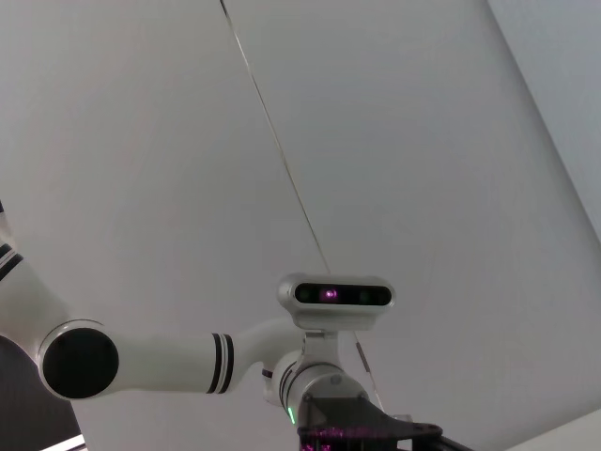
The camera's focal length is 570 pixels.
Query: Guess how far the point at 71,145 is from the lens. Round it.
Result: 82 cm
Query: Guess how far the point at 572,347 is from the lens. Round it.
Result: 83 cm
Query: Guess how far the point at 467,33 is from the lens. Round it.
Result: 88 cm
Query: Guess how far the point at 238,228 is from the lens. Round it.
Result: 82 cm
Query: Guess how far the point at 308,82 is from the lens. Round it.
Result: 86 cm
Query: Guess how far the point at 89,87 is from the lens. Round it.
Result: 83 cm
